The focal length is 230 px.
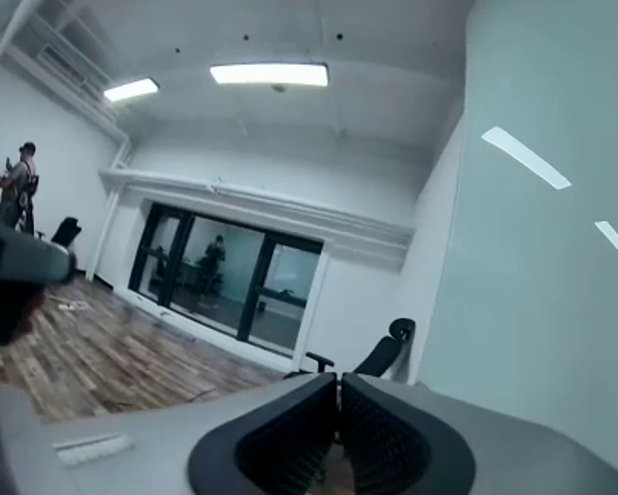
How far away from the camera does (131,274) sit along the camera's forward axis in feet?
11.860

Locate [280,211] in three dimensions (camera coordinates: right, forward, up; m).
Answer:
(-0.380, 3.092, 0.479)

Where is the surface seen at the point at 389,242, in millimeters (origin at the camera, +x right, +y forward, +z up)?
(988, 2734, 76)

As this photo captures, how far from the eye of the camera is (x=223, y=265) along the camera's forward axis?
11.458 feet

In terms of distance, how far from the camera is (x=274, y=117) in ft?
10.421

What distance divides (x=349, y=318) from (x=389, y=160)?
2139 mm

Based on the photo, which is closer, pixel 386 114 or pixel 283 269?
pixel 386 114

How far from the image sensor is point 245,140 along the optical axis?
338.4 centimetres

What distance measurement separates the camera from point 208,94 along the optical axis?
296.1 cm

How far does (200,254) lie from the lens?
361.2cm

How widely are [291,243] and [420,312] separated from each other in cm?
223.7

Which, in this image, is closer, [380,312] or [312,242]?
[380,312]

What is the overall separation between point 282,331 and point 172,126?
3994mm

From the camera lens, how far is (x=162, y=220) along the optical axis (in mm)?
3878

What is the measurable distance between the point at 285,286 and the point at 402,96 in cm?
277.5

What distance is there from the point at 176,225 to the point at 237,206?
1405 mm

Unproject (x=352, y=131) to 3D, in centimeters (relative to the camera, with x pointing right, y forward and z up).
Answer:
(56.5, 300.5, 161.1)

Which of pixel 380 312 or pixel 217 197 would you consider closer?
pixel 380 312

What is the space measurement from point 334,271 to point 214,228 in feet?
6.788

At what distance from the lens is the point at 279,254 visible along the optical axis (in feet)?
10.943

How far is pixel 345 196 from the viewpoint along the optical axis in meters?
2.873
